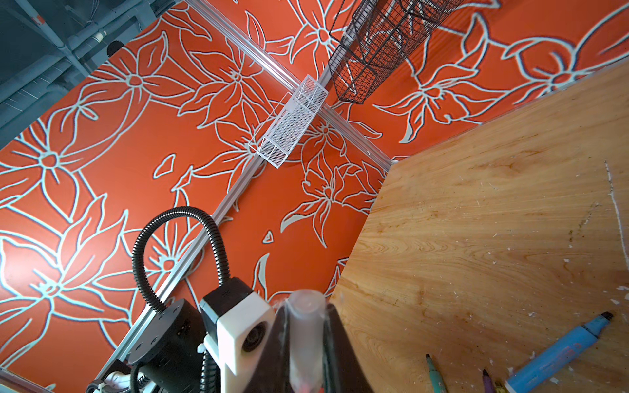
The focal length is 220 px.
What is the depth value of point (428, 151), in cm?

69.6 centimetres

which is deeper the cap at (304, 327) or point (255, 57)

point (255, 57)

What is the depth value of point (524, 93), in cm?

47.9 centimetres

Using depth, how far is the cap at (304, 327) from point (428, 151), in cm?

74.5 centimetres

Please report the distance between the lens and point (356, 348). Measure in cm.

47.8 centimetres

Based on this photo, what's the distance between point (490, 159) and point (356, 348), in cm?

47.5 centimetres

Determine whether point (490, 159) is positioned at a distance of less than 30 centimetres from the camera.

no

